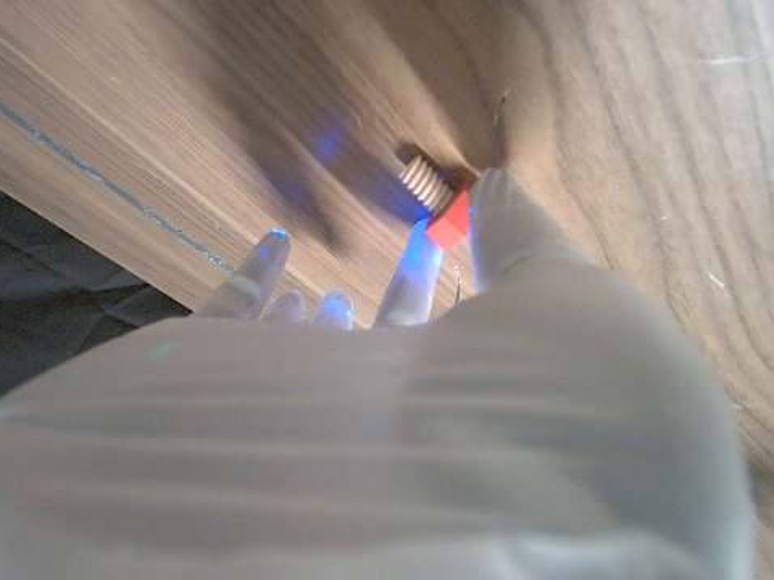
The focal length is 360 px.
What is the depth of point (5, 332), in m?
0.44
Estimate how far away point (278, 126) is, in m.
0.16
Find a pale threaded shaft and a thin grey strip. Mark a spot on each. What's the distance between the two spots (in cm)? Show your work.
Pale threaded shaft: at (421, 178), depth ≈ 14.1 cm
Thin grey strip: at (20, 120), depth ≈ 25.9 cm
Offset across the image ≈ 27.6 cm
Depth offset = 25.9 − 14.1 = 11.8 cm
Straight-line distance = √(offset across the image² + depth offset²) = √(27.6² + 11.8²) = 30.0 cm
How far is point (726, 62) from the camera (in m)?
0.09
